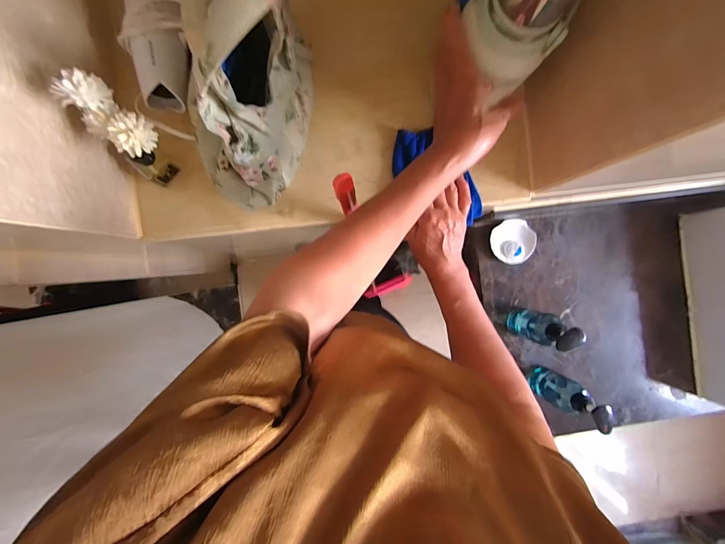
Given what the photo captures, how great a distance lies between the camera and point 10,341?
1.583ft

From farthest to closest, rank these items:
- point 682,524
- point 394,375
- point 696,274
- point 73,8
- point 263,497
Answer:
point 682,524 → point 696,274 → point 73,8 → point 394,375 → point 263,497

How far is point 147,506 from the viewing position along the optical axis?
126mm

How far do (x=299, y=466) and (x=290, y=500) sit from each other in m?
0.015

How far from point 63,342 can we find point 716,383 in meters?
1.227

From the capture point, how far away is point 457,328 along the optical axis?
431 millimetres

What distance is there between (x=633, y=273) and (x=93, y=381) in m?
1.127

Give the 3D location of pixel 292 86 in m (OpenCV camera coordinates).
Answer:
(-0.086, -0.227, 0.385)

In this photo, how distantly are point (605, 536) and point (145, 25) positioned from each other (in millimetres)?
616

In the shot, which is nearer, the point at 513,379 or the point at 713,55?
the point at 713,55

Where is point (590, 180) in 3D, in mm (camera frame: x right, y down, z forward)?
(460, -185, 633)

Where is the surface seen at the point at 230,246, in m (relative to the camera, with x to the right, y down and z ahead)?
(-0.501, -0.100, 1.201)

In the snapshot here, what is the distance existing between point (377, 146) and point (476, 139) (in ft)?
0.598

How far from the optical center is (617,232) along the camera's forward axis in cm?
67.7

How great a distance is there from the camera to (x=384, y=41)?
451mm

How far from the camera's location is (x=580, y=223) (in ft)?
2.203

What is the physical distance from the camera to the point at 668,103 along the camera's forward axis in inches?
10.82

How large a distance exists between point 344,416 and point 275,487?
5.9 cm

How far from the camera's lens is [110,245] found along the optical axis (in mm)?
629

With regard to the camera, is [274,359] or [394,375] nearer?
[274,359]

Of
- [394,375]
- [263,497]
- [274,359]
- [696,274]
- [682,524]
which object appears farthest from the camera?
[682,524]

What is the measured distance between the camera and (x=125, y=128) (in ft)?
1.040

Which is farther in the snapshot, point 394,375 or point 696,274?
point 696,274
